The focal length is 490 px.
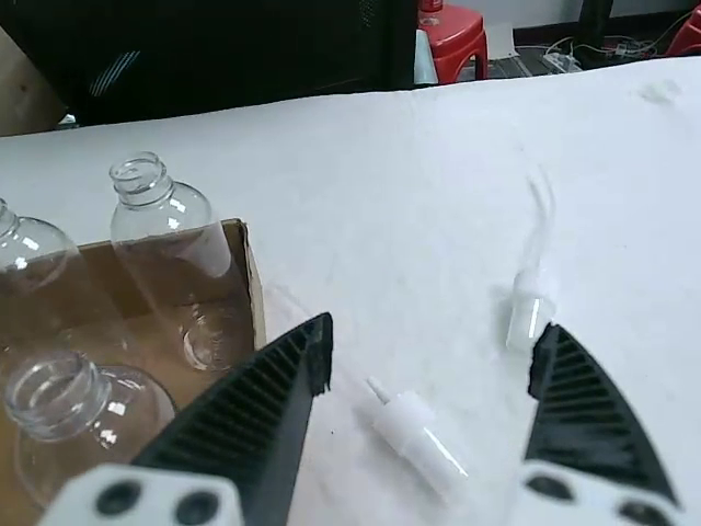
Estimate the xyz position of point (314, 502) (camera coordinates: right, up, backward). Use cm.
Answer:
(-1.9, -9.8, -20.3)

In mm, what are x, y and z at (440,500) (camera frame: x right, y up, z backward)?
(32, -95, -200)

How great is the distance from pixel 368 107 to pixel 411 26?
176mm

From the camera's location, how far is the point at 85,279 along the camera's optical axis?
214 mm

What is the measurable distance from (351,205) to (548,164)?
14.4cm

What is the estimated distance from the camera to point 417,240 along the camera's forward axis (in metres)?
0.303

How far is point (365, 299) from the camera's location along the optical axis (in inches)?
10.72

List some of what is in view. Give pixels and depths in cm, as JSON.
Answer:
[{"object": "red stool", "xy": [450, 32], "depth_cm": 124.2}]

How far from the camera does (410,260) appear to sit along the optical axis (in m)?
0.292

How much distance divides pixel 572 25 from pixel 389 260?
1.922 m

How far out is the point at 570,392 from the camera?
3.93 inches

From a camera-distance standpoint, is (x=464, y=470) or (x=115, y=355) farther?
(x=115, y=355)

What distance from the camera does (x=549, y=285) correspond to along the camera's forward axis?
10.76 inches

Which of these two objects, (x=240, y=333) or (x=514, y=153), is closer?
(x=240, y=333)

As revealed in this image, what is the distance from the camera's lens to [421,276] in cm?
28.2

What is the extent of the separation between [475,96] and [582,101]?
0.085 meters

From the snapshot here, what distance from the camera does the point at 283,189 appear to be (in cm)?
34.5

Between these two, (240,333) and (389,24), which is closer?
(240,333)
